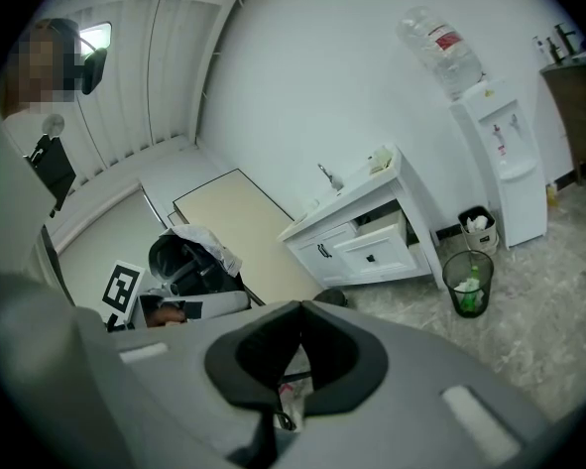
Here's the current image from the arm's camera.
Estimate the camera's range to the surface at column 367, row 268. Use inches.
24.0 inches.
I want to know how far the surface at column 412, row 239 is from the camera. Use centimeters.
62.9 centimeters.
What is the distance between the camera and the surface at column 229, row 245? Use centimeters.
136.0 centimeters.
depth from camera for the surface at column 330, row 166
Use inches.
42.7 inches.
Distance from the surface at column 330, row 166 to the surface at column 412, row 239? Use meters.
0.796 meters.
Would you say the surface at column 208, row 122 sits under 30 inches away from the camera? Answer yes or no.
No.
